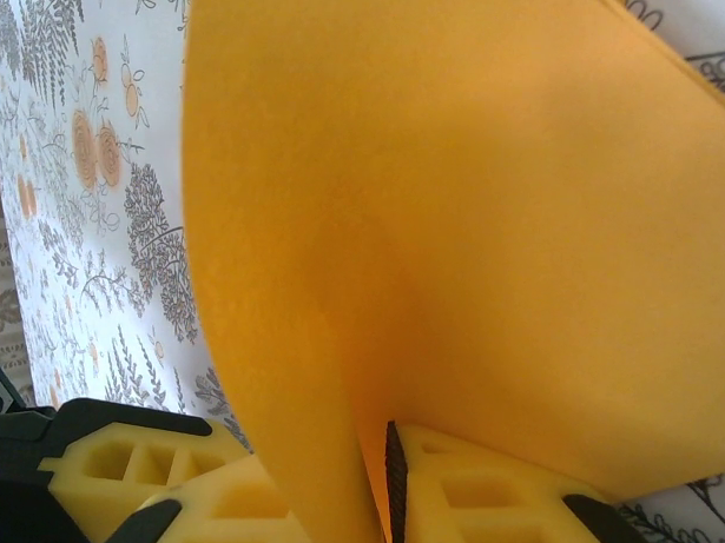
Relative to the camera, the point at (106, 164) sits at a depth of twenty-one centimetres.
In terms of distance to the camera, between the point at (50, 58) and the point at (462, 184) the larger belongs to the point at (50, 58).
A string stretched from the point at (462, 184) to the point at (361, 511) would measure six centimetres.
